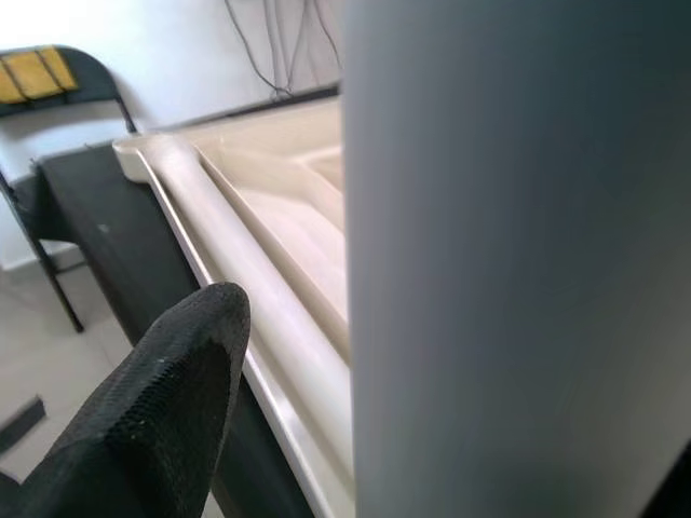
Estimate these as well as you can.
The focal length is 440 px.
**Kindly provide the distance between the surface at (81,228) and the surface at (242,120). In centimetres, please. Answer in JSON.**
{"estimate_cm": 19.7}

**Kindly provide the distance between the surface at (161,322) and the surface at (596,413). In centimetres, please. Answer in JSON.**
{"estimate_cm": 7.4}

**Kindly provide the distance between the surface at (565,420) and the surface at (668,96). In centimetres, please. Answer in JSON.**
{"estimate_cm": 5.0}

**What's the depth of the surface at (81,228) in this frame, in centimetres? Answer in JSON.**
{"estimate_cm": 35.6}

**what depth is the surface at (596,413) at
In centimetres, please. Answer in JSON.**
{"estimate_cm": 6.8}

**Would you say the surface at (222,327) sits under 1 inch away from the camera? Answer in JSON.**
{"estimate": false}

